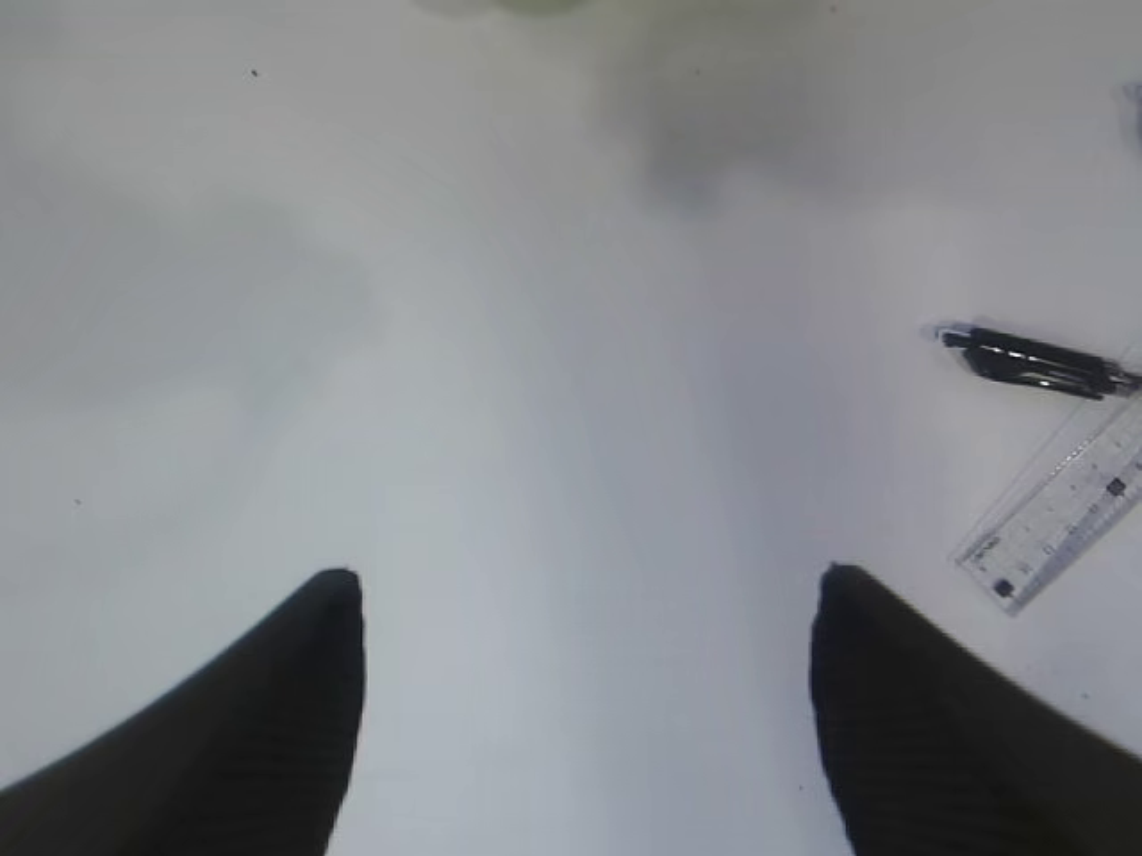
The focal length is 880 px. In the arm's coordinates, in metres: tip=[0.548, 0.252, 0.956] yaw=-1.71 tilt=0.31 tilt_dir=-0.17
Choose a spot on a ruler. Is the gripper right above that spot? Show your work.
Ruler: at (1025, 548)
Going straight down, the gripper lands at: (576, 460)
Error right in the picture ≈ 0.155 m
Error up in the picture ≈ -0.030 m
Picture right, in the arm's axes = (cos(yaw), sin(yaw)) = (cos(-1.71), sin(-1.71)) = (-0.139, -0.990)
Picture up, in the arm's axes = (-sin(yaw), cos(yaw)) = (0.990, -0.139)
Move = error right · picture right + error up · picture up = 0.155 · (-0.139, -0.990) + (-0.030) · (0.990, -0.139) = (-0.051, -0.149) m
Goal = tip + move = (0.548, 0.252) + (-0.051, -0.149) = (0.497, 0.103) m
Distance to move = √((-0.051)² + (-0.149)²) = 0.157 m
Lined up (within 0.02 m)? 0.157 ≥ 0.02, so no
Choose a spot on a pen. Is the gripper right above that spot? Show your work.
Pen: at (1005, 357)
Going straight down, the gripper lands at: (576, 460)
Error right in the picture ≈ 0.142 m
Error up in the picture ≈ 0.036 m
Picture right, in the arm's axes = (cos(yaw), sin(yaw)) = (cos(-1.71), sin(-1.71)) = (-0.139, -0.990)
Picture up, in the arm's axes = (-sin(yaw), cos(yaw)) = (0.990, -0.139)
Move = error right · picture right + error up · picture up = 0.142 · (-0.139, -0.990) + 0.036 · (0.990, -0.139) = (0.016, -0.146) m
Goal = tip + move = (0.548, 0.252) + (0.016, -0.146) = (0.564, 0.106) m
Distance to move = √(0.016² + (-0.146)²) = 0.147 m
Lined up (within 0.02 m)? 0.147 ≥ 0.02, so no
